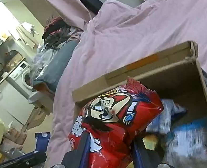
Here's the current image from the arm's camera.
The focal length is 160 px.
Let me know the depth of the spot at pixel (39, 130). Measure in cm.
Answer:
202.4cm
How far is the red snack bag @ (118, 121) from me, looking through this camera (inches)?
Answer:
4.0in
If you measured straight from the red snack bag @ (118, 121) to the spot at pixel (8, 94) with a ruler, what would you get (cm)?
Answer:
282.3cm
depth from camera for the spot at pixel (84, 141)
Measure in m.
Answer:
0.099m
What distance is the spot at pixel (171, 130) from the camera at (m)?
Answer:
0.256m
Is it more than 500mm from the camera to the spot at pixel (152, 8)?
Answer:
yes
